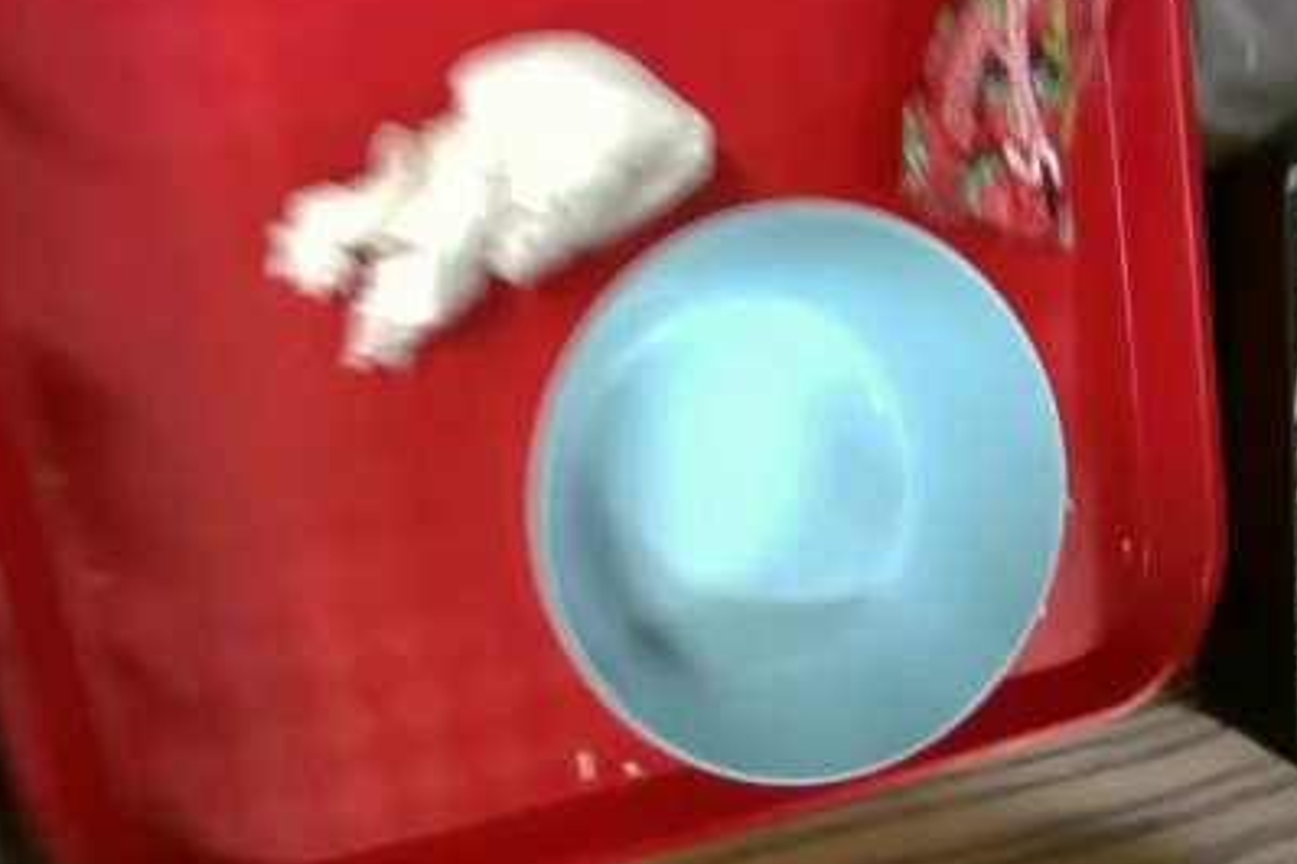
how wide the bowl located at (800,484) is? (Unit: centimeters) The bowl located at (800,484): about 11.8 centimeters.
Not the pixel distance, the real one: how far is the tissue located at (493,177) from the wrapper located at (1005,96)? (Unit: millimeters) 138 millimeters or so.
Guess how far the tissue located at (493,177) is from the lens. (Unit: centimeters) 20.6 centimeters from the camera.
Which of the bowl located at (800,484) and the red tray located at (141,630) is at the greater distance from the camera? The bowl is the farther one.
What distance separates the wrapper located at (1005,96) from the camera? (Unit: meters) 0.265 meters or so.
